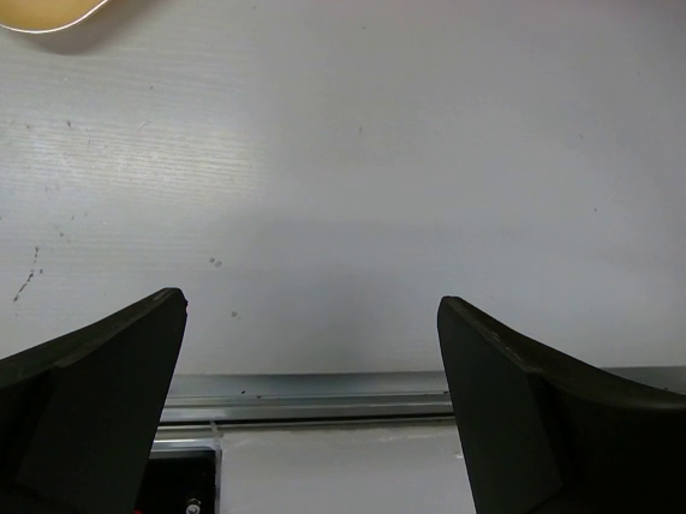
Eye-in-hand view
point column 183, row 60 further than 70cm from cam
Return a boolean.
False
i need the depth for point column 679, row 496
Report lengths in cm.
About 5.4cm.
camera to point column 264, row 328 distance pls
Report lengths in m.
About 0.346m.
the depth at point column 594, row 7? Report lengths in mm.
About 376mm.
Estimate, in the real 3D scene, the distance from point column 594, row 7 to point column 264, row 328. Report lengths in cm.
About 36.1cm.
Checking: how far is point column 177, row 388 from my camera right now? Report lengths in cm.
About 33.8cm.
